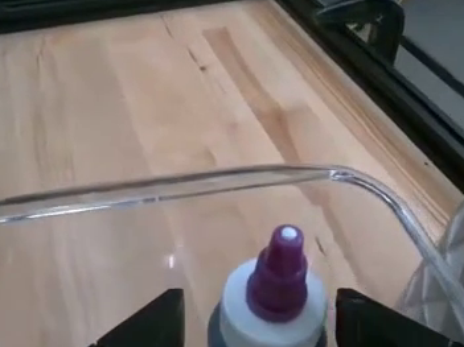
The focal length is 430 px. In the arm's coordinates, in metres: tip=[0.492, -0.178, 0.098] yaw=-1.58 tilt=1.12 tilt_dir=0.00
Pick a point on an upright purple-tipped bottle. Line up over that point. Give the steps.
Upright purple-tipped bottle: pixel (267, 343)
Going straight down, the gripper lands at: (265, 304)
Offset right in the image: about 0.000 m
Offset up in the image: about -0.010 m
Image right, in the arm's axes = (cos(yaw), sin(yaw)) = (cos(-1.58), sin(-1.58)) = (-0.009, -1.000)
Image up, in the arm's axes = (-sin(yaw), cos(yaw)) = (1.000, -0.009)
Move = offset right * image right + offset up * image up = 0.000 * (-0.009, -1.000) + (-0.010) * (1.000, -0.009) = (-0.010, 0.000) m
New position = tip + move = (0.492, -0.178) + (-0.010, 0.000) = (0.482, -0.178) m
Distance to move = sqrt((-0.010)^2 + 0.000^2) = 0.010 m
Already lined up (within 0.02 m)? 0.010 < 0.02, so yes
